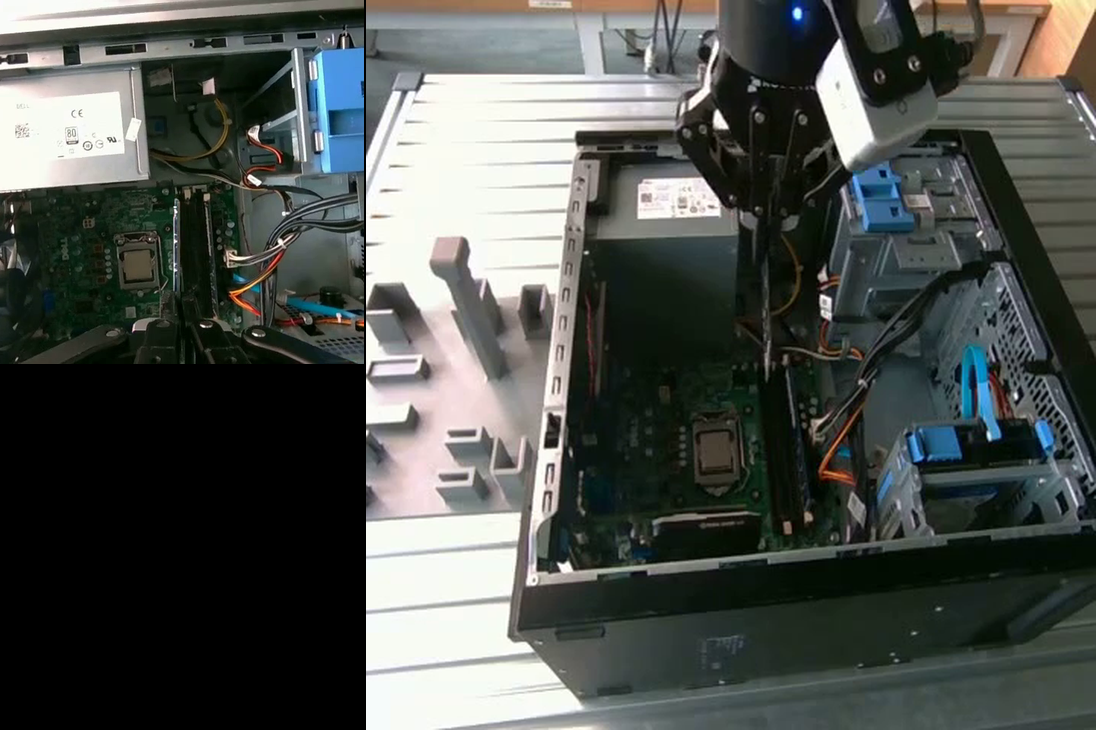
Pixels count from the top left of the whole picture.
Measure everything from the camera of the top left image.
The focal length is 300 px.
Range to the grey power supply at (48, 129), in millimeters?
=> 201 millimeters
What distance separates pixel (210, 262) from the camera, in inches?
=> 13.3 inches
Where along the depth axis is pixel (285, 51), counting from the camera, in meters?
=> 0.209 meters
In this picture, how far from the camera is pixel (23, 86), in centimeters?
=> 19.9 centimeters
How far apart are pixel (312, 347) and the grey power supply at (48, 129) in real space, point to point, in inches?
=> 7.5 inches
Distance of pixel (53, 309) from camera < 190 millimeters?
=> No
